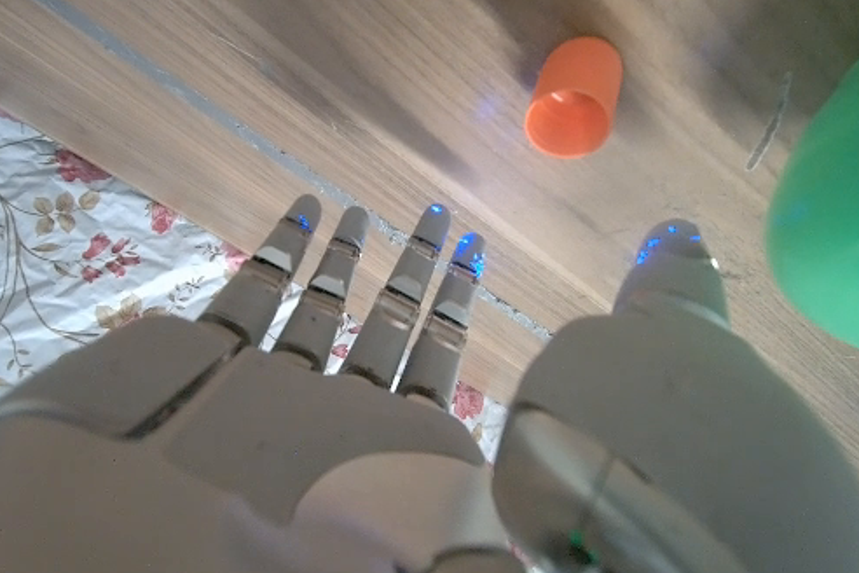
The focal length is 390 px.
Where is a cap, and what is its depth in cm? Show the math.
Pixel: (570, 114)
Edge pixels: (536, 84), (614, 109)
Size in pixels = sqrt((614 - 536)**2 + (109 - 84)**2) = 82 px
True size ~ 2.5 cm
Distance from the camera = focal length * true size / size in pixels = 390 * 2.5 / 82 = 11.9 cm
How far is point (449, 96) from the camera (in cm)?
17.0
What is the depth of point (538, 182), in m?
0.192
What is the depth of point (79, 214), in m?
0.436
